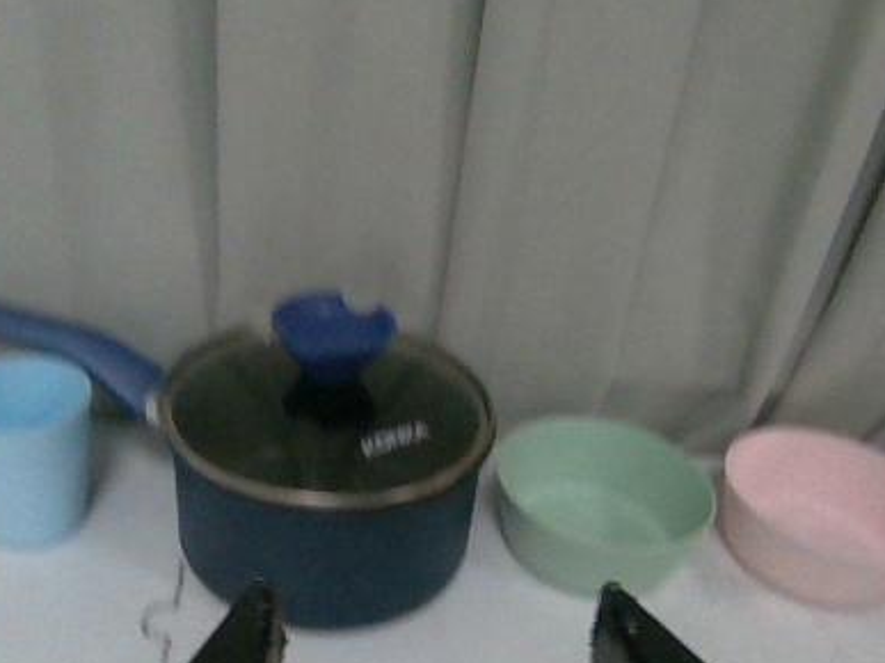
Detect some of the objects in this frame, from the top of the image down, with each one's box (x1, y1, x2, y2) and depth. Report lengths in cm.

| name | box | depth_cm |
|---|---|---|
| green bowl | [496, 416, 716, 594] | 54.4 |
| dark blue pot | [176, 457, 478, 629] | 42.0 |

